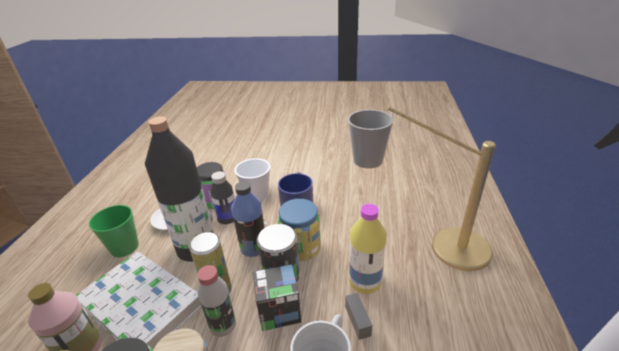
Prompt: Tell me how far it is between the block near (358, 316) and the book near (139, 300). Report lengths in inches. Format: JSON
Response: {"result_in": 15.7}

Prompt: Tell me how far it is between the bottle near (177, 187) and the mug near (321, 336). Report lengths in inches. Format: JSON
Response: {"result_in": 14.3}

Prompt: Tell me how far it is between the spot at pixel (183, 321) and the spot at pixel (203, 204). Report lengths in inches. Format: JSON
Response: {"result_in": 8.7}

